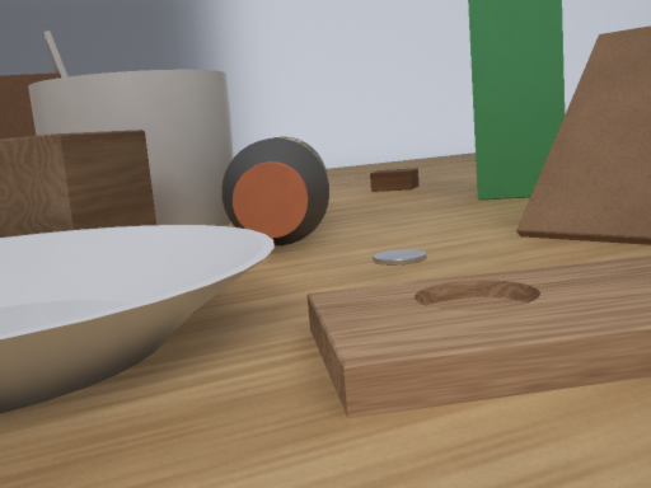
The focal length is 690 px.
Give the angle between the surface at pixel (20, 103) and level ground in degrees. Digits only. 90
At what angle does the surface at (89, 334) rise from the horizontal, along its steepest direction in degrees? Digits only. 33
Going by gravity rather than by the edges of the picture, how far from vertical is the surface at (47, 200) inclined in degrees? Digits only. 0
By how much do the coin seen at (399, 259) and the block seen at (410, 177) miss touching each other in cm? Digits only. 26.2
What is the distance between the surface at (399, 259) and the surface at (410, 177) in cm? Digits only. 28.3
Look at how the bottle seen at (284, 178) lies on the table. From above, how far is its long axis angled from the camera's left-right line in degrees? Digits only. 89
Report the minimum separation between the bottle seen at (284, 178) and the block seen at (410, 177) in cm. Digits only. 14.5
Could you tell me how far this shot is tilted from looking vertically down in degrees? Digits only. 81
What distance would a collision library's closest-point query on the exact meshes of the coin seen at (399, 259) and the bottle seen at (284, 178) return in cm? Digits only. 3.3
